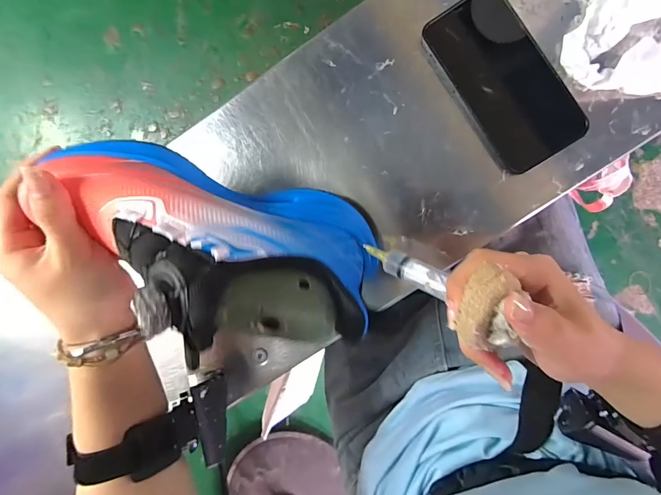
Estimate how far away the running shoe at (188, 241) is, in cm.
26.0
